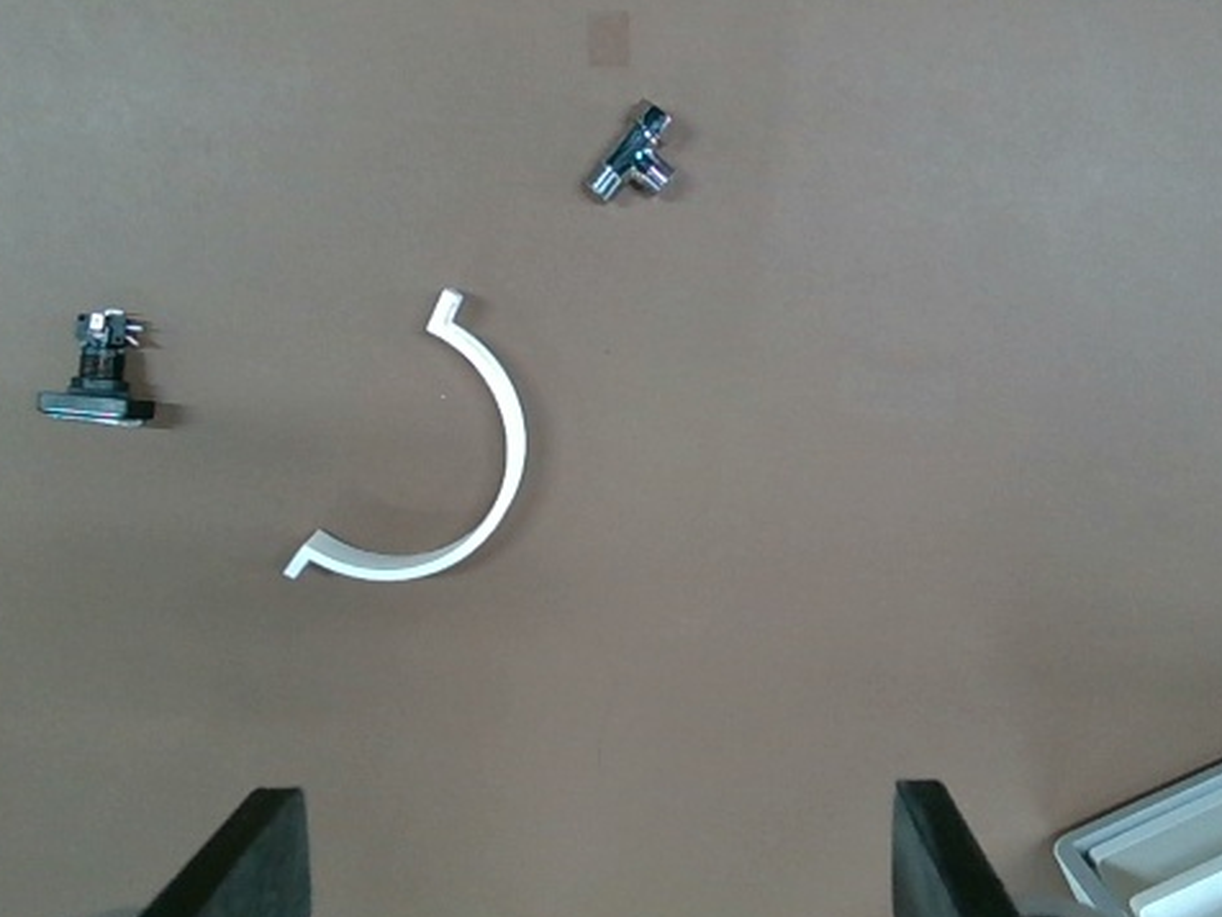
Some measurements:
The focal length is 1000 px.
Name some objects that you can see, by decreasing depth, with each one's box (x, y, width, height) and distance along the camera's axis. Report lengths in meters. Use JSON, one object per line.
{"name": "white curved plastic part", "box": [285, 288, 241, 293], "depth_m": 0.588}
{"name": "shiny metal tee fitting", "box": [585, 103, 90, 100], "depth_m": 0.553}

